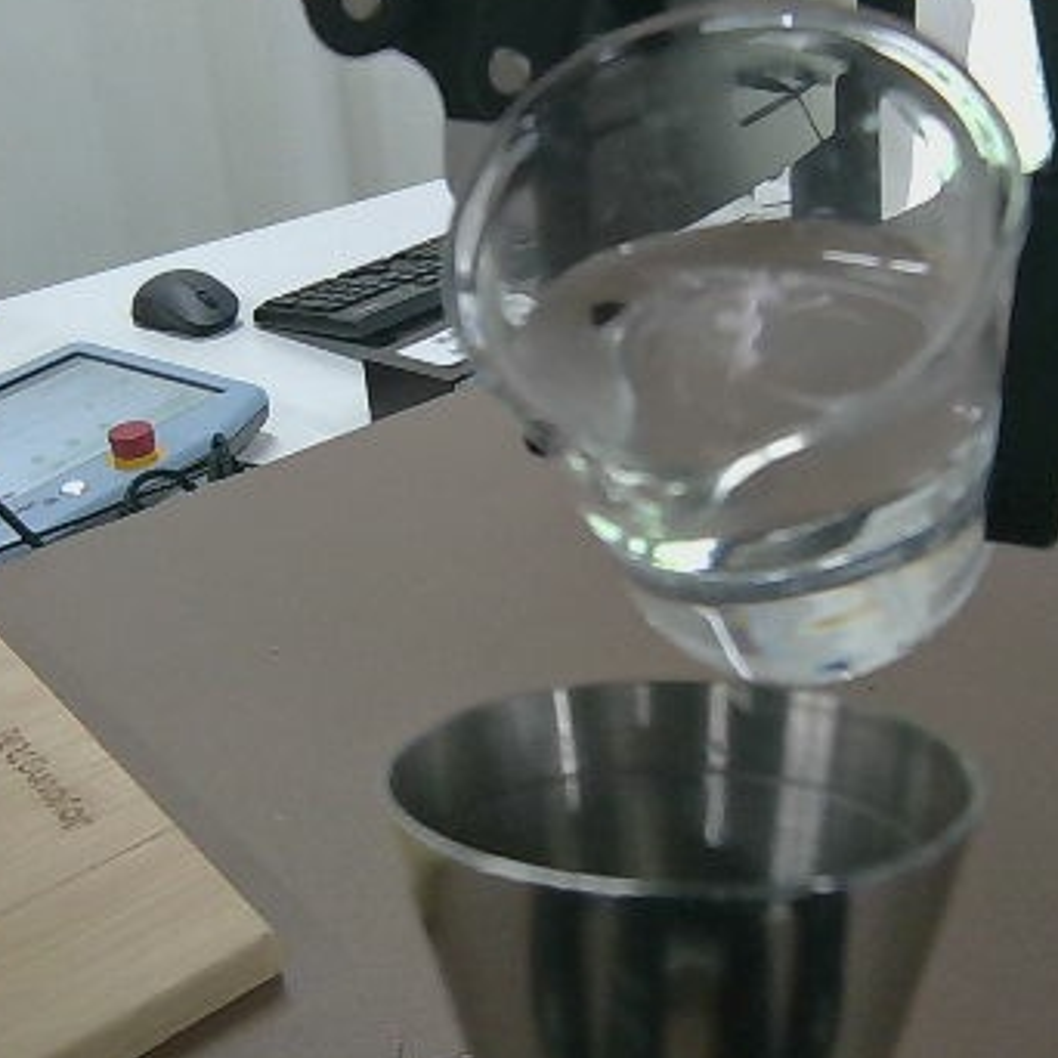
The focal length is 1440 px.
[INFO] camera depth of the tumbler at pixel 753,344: 14.4 cm
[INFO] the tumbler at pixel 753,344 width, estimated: 5.7 cm
